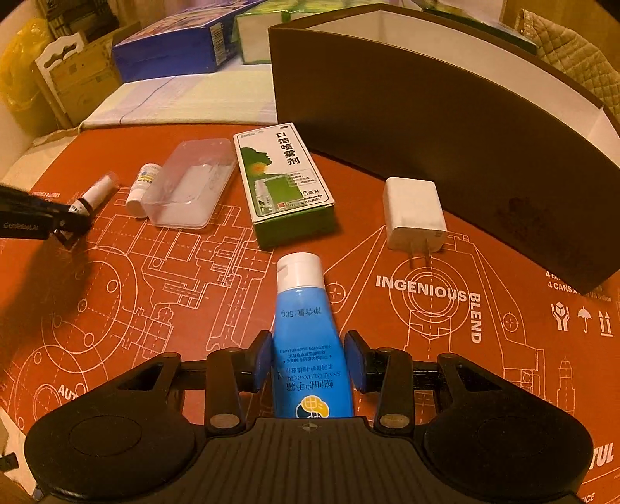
Question: The surface at <421, 261> is how far from the camera?
Options: 60.5 cm | 19.7 cm | 11.3 cm | 34.6 cm
Answer: 19.7 cm

Question: From the camera, how far is the surface at <199, 43>?
Options: 18.1 cm | 32.9 cm | 59.7 cm
Answer: 32.9 cm

Question: Please report the distance between the lens and the surface at <383, 132>.
Options: 5.1 cm | 19.9 cm | 10.1 cm
Answer: 19.9 cm

Question: what depth is the surface at <302, 352> at
Options: 5.7 cm | 12.6 cm | 27.7 cm
Answer: 12.6 cm

